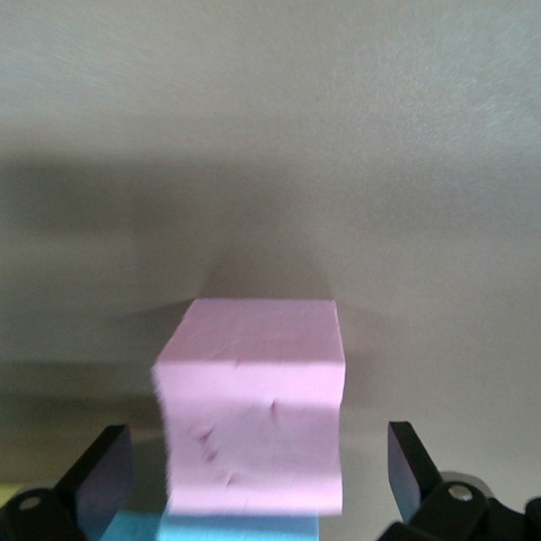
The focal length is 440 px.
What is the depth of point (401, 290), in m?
0.19
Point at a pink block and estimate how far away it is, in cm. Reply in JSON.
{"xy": [249, 369], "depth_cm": 13.4}
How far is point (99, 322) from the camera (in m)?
0.20
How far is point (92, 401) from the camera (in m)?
0.21
